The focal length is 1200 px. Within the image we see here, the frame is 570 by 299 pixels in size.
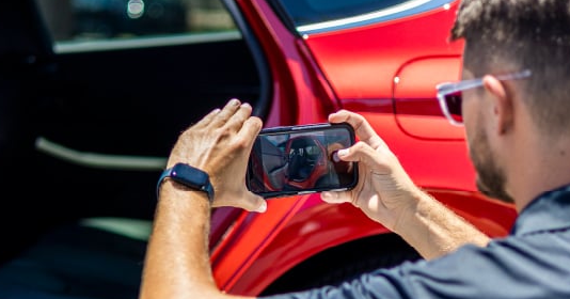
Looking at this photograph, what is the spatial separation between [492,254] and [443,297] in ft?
0.24

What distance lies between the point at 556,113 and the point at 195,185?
0.44 metres

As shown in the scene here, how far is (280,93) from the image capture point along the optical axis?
2442 mm

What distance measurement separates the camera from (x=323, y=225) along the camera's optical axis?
2.34 metres

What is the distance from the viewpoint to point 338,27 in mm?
2442

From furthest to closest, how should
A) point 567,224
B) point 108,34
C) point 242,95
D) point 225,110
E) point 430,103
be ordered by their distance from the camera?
point 108,34
point 242,95
point 430,103
point 225,110
point 567,224

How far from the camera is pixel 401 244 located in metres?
2.40

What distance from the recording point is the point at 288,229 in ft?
7.74

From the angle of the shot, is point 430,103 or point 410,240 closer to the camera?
point 410,240

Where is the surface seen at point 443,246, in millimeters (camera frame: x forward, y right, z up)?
(1735, 228, -139)

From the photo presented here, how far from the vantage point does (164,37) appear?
4.53 meters

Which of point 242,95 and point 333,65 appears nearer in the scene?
point 333,65

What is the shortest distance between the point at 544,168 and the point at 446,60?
1.09 m

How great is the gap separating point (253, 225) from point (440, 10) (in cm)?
57

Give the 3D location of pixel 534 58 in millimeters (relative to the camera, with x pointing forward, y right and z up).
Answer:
(1293, 265, 97)

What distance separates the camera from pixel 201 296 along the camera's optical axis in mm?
1324

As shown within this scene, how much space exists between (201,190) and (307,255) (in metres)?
0.91

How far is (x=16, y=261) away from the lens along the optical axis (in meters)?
3.45

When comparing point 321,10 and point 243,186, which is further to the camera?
point 321,10

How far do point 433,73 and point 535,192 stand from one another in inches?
41.6

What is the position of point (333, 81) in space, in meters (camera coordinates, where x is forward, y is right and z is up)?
(2.39, 0.10, 0.13)

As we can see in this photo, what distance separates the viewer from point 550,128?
130cm

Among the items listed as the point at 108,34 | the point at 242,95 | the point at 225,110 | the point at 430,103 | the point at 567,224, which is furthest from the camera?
the point at 108,34
